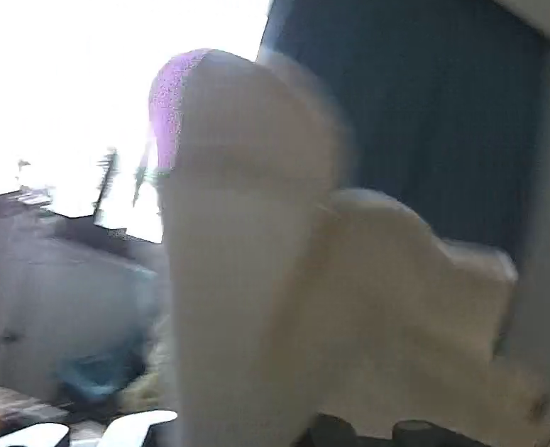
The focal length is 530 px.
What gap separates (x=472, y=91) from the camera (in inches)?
84.02

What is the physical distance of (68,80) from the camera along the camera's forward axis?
1.912m

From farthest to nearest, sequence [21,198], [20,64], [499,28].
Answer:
[499,28] > [20,64] > [21,198]

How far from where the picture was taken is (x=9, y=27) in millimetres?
1849

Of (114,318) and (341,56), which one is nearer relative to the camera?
(114,318)

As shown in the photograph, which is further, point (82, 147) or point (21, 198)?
point (82, 147)

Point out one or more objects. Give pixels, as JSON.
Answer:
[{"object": "white cloth", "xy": [251, 267]}]

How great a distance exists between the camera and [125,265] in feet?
5.707

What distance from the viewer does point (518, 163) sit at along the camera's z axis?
7.121ft

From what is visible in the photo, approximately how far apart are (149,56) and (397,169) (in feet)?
3.512

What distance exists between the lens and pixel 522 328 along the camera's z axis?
77.14 inches

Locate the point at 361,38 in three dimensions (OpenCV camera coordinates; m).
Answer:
(0.354, -0.743, 2.013)

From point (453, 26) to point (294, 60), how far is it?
78.8cm

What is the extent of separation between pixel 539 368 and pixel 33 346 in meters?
1.854

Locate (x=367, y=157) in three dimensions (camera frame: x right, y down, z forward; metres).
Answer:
(0.352, -0.254, 1.982)

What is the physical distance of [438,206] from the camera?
2.051 metres

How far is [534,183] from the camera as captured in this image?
2.155 m

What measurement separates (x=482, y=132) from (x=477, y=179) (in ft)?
0.685
